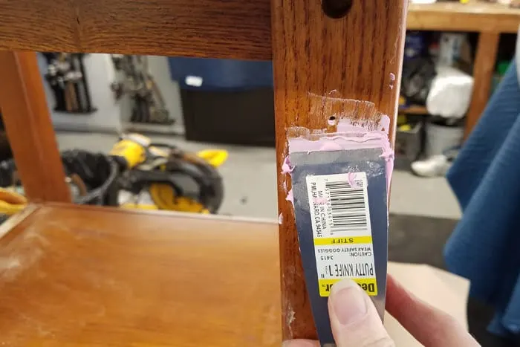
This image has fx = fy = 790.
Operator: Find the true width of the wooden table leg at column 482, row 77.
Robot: 0.3 feet
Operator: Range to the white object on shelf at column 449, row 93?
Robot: 15.4 feet
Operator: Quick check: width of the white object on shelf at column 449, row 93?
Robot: 1.0 feet
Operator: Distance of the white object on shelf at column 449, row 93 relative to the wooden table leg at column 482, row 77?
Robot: 0.7 feet
